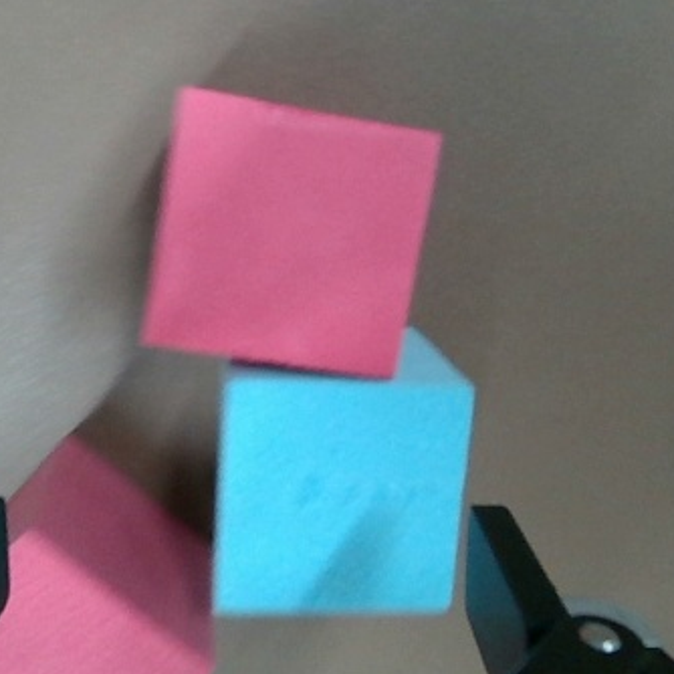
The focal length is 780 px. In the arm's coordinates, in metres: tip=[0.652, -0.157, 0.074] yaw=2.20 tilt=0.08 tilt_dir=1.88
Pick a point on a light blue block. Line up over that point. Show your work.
Light blue block: at (342, 469)
Spot straight below the gripper: (236, 507)
Error right in the image ≈ 0.025 m
Error up in the image ≈ 0.009 m
Image right, in the arm's axes = (cos(yaw), sin(yaw)) = (cos(2.20), sin(2.20)) = (-0.589, 0.808)
Image up, in the arm's axes = (-sin(yaw), cos(yaw)) = (-0.808, -0.589)
Move = error right * image right + error up * image up = 0.025 * (-0.589, 0.808) + 0.009 * (-0.808, -0.589) = (-0.022, 0.015) m
New position = tip + move = (0.652, -0.157) + (-0.022, 0.015) = (0.630, -0.142) m
Distance to move = sqrt((-0.022)^2 + 0.015^2) = 0.027 m
Lined up to begin with (within 0.02 m)? 0.027 >= 0.02, so no
